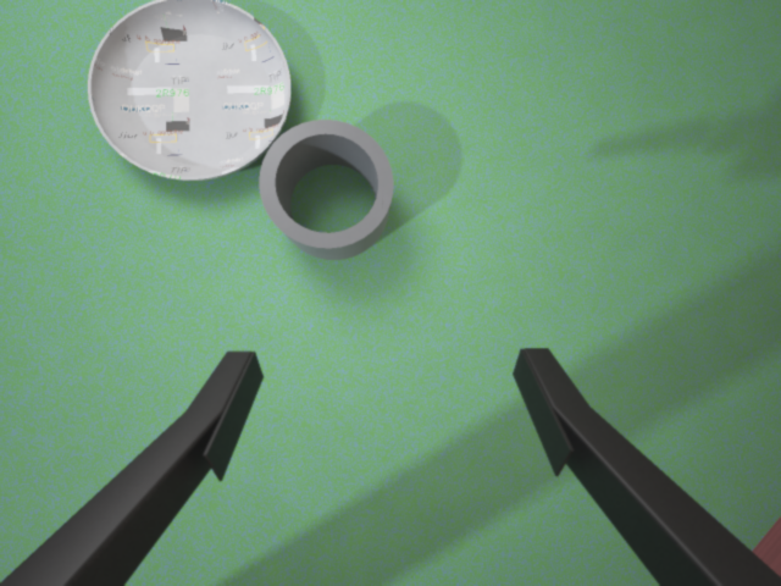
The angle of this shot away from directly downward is 6°.
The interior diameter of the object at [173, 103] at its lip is 15.7 cm.
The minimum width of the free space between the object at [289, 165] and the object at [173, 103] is 1.8 cm.
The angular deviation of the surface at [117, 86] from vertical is 61°.
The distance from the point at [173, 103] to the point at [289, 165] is 12.9 cm.
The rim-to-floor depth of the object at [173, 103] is 1.6 cm.
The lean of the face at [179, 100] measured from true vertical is 90°.
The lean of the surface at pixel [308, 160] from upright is 0°.
